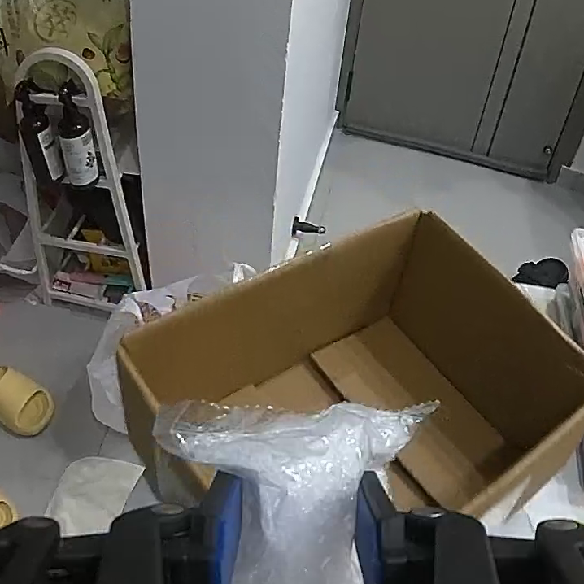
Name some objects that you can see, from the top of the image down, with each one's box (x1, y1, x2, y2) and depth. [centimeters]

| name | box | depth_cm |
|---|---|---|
| white step ladder | [14, 46, 147, 312] | 113.3 |
| dark glass bottle | [15, 81, 64, 185] | 90.1 |
| dark glass bottle | [58, 81, 101, 191] | 90.3 |

